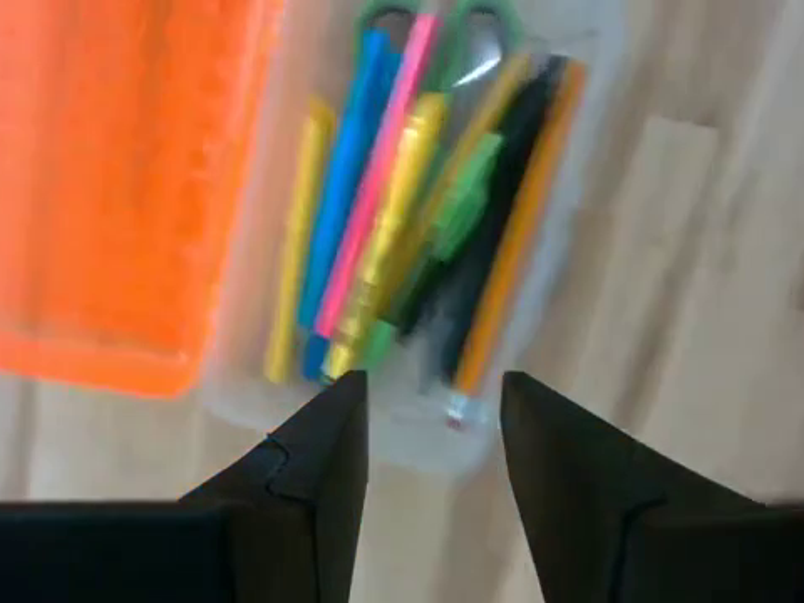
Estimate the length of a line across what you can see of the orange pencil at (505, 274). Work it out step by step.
True span ≈ 15.7 cm
Endpoints: (465, 392), (579, 64)
Span in the image = sqrt((579 - 465)^2 + (392 - 64)^2) = 347 px
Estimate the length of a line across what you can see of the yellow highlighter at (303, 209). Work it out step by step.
True span ≈ 13.2 cm
Endpoints: (274, 380), (323, 101)
Span in the image = sqrt((323 - 274)^2 + (380 - 101)^2) = 283 px
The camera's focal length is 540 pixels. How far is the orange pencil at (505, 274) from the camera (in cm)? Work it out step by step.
Distance = focal length * true span / span in the image = 540 * 15.7 / 347 = 24.4 cm
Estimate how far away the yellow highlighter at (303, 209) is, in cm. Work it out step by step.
Distance = focal length * true span / span in the image = 540 * 13.2 / 283 = 25.2 cm
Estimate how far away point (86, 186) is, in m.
0.25
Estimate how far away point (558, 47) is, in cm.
24.3
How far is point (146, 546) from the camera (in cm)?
3.4
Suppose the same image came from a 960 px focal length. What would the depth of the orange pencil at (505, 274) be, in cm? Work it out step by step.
Distance = focal length * true span / span in the image = 960 * 15.7 / 347 = 43.4 cm
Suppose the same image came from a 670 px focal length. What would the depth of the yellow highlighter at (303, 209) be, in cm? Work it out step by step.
Distance = focal length * true span / span in the image = 670 * 13.2 / 283 = 31.3 cm
